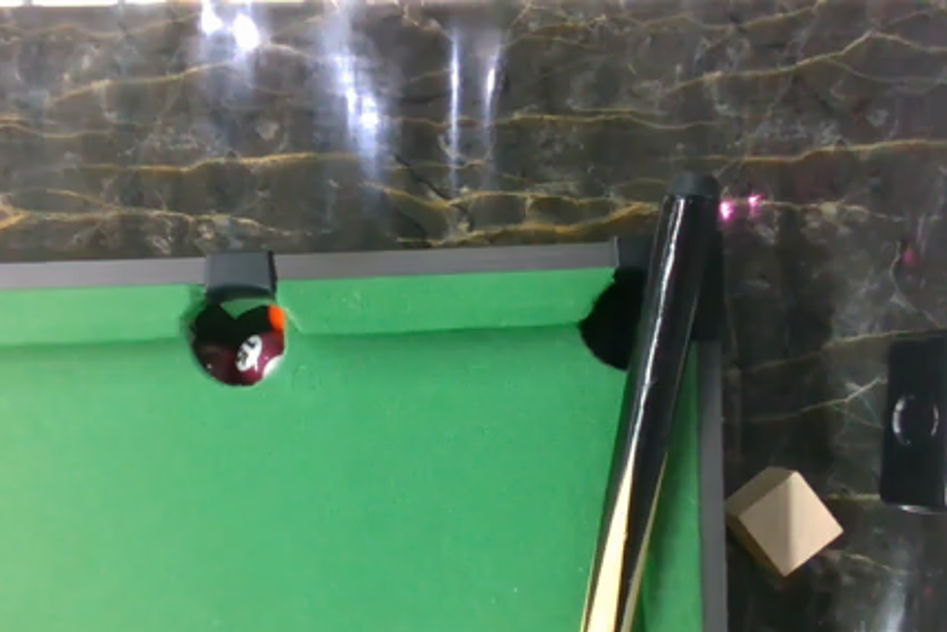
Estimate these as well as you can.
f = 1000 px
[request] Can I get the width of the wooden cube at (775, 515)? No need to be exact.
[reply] Approximately 3 centimetres.
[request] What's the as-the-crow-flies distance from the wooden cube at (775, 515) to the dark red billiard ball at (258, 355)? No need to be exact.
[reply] I get 21 centimetres.
